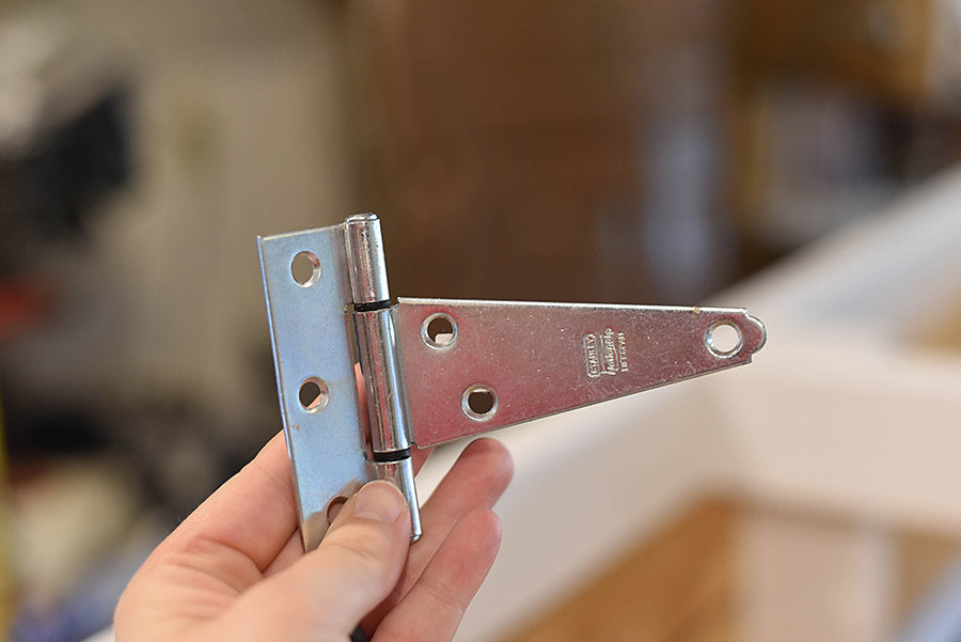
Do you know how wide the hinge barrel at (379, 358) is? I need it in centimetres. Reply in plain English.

Side to side, the width of the hinge barrel at (379, 358) is about 1 centimetre.

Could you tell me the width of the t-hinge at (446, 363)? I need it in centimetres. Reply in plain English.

The width of the t-hinge at (446, 363) is 9 centimetres.

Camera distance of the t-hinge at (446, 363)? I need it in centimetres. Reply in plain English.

The t-hinge at (446, 363) appears at a camera distance of 45 centimetres.

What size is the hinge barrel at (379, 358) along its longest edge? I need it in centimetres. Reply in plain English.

The actual length of the hinge barrel at (379, 358) is close to 9 centimetres.

